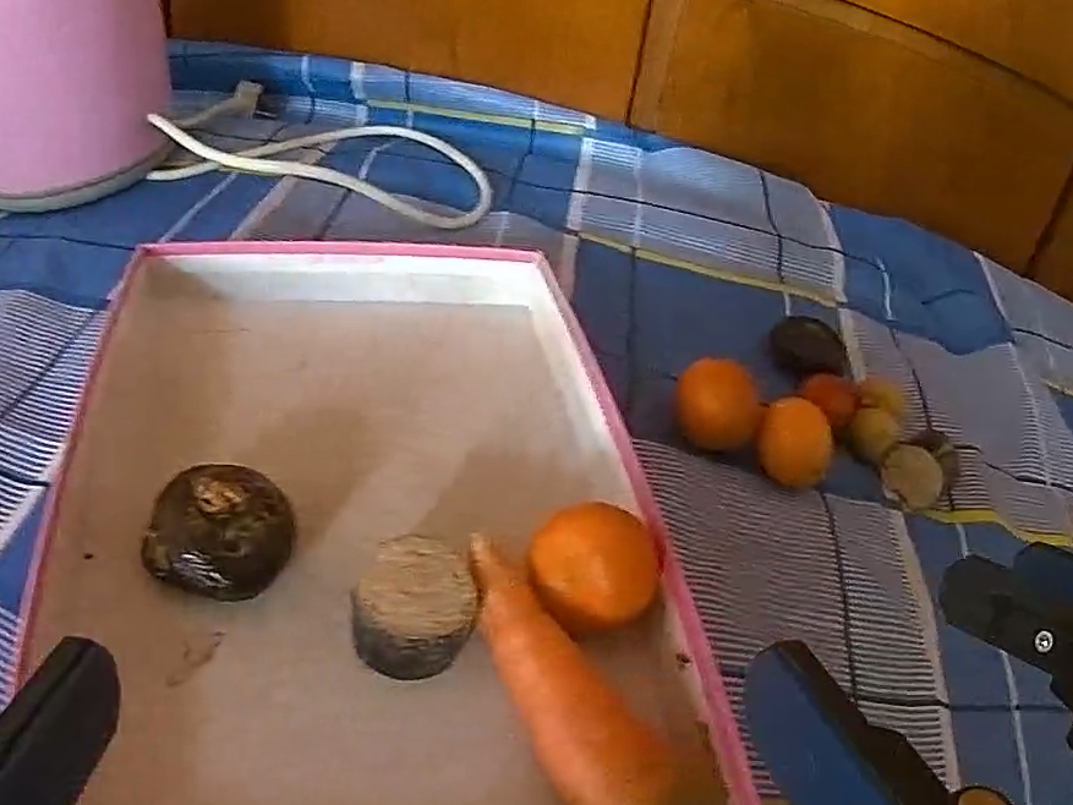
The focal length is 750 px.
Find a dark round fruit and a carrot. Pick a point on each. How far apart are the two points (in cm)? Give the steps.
Dark round fruit: at (220, 531), depth ~ 21.8 cm
Carrot: at (579, 715), depth ~ 18.5 cm
Difference across the image ~ 11.1 cm
Depth difference = 21.8 - 18.5 = 3.3 cm
Straight-line distance = sqrt(difference across the image**2 + depth difference**2) = sqrt(11.1**2 + 3.3**2) = 11.6 cm
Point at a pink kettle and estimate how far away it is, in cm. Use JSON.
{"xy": [34, 11], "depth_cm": 33.0}
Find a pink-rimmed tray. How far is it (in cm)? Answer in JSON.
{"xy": [389, 293], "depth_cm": 34.7}
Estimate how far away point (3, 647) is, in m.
0.205
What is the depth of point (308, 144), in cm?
48.1
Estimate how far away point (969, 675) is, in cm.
22.7
